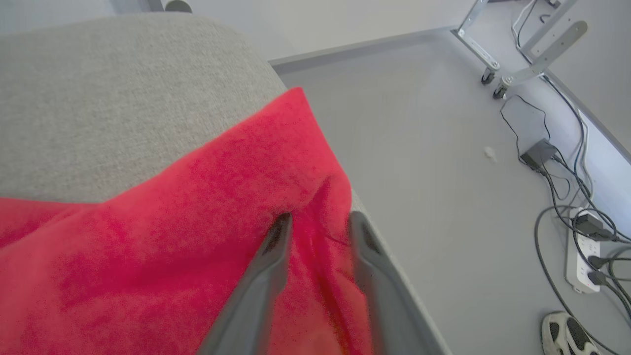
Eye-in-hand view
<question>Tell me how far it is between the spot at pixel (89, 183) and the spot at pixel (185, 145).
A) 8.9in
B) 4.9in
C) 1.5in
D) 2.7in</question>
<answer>D) 2.7in</answer>
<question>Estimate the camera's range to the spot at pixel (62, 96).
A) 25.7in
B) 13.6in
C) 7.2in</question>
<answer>C) 7.2in</answer>
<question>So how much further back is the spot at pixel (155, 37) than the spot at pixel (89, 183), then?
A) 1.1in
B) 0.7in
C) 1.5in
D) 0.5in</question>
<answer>C) 1.5in</answer>
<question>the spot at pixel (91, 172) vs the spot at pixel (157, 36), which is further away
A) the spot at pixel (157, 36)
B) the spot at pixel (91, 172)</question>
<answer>A) the spot at pixel (157, 36)</answer>
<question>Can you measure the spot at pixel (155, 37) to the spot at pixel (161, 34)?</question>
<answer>0.2in</answer>
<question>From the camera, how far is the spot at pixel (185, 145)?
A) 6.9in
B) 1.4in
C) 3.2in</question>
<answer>A) 6.9in</answer>
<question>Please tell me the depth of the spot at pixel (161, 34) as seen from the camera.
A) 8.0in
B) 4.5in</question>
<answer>A) 8.0in</answer>
